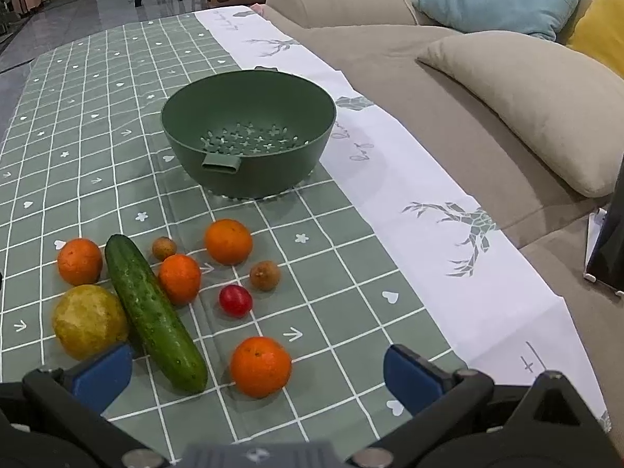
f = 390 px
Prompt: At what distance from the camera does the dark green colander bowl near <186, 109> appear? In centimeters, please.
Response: ~45.3 centimeters

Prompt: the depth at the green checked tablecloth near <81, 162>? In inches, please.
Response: ~19.5 inches

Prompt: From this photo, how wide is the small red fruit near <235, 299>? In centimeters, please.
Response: ~3.0 centimeters

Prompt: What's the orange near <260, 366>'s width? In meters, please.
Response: ~0.045 meters

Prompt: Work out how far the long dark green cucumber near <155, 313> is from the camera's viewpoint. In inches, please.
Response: ~11.4 inches

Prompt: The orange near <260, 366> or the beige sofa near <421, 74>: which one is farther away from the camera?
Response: the beige sofa

